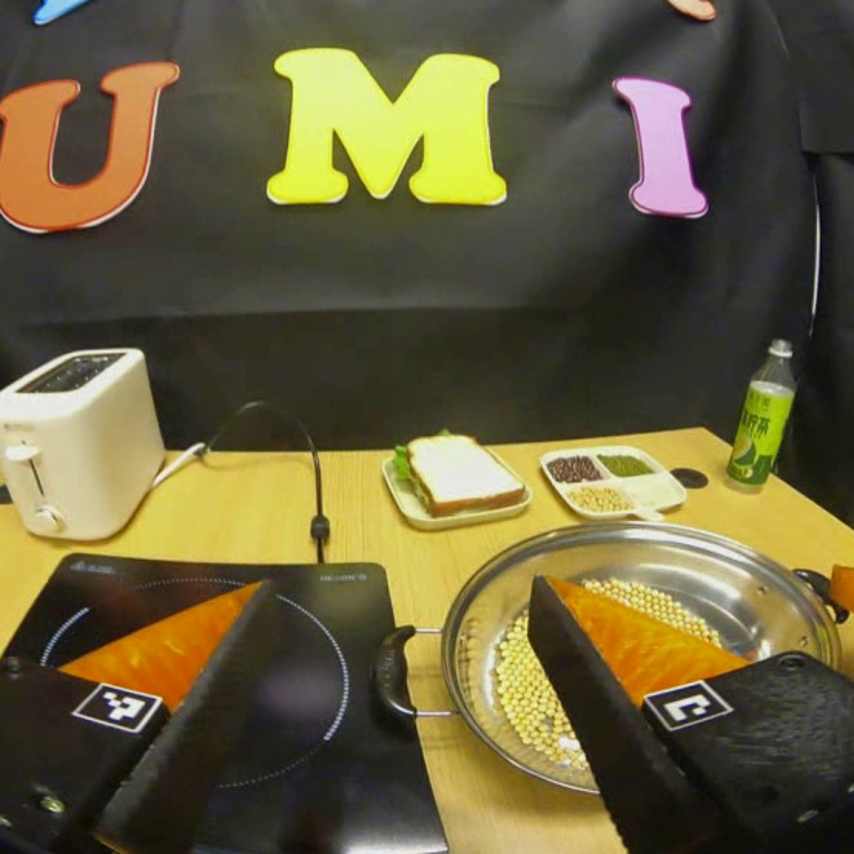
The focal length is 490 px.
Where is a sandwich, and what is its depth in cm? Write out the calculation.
Pixel: (461, 478)
Endpoints: (410, 479), (503, 466)
Apparent span = sqrt((503 - 410)**2 + (479 - 466)**2) = 94 px
True span ~ 9.9 cm
Distance = focal length * true span / apparent span = 490 * 9.9 / 94 = 51.6 cm
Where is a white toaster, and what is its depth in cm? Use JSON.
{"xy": [71, 421], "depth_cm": 34.7}
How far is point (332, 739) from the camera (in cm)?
17.7
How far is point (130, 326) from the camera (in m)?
0.58
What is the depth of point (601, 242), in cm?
67.7
